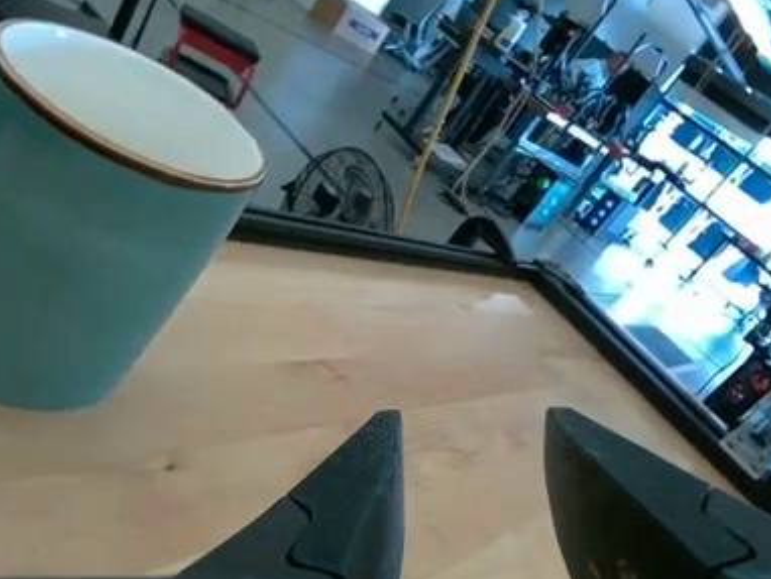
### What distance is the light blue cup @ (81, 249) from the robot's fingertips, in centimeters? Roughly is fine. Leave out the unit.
16

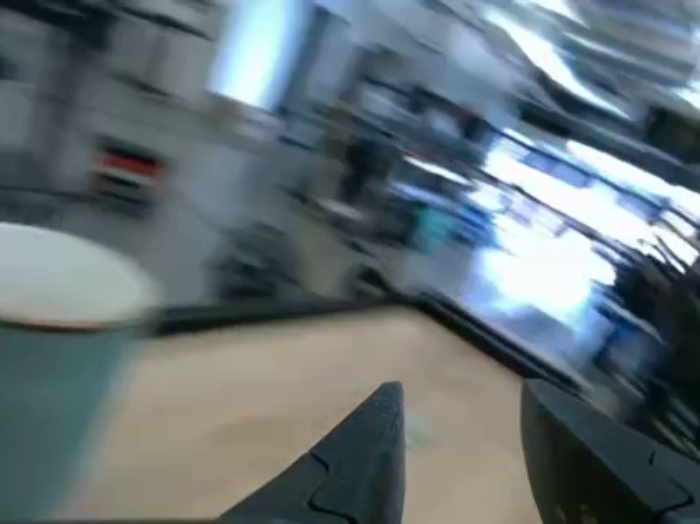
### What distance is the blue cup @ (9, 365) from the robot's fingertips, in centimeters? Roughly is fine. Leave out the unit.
20

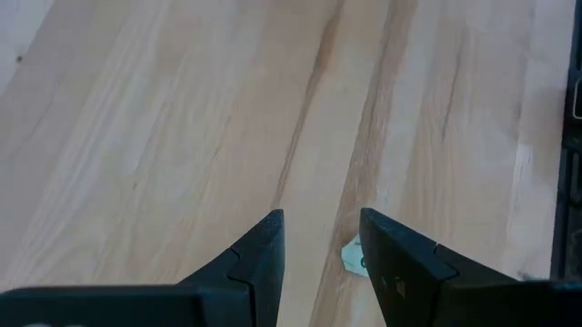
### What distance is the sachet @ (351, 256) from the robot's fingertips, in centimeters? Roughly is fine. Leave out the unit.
12

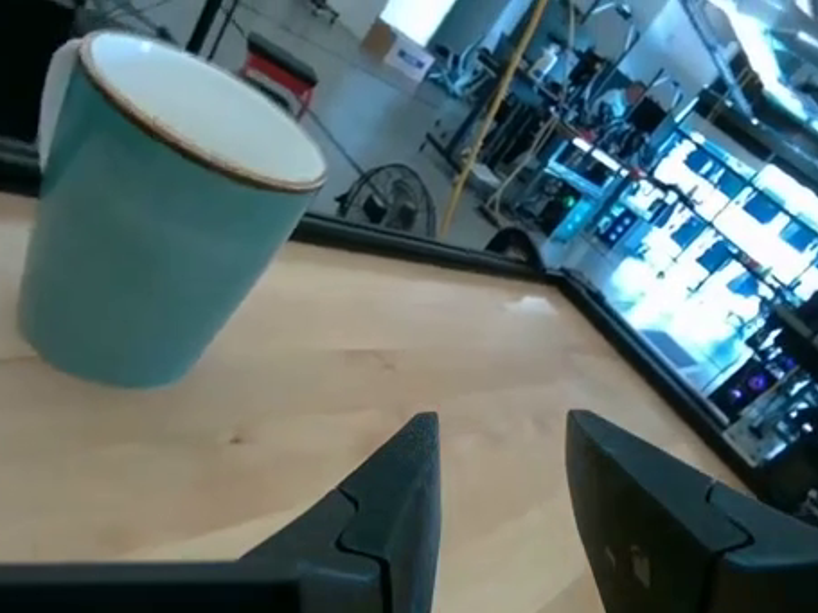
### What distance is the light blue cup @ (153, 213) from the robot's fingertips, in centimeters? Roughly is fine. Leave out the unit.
16

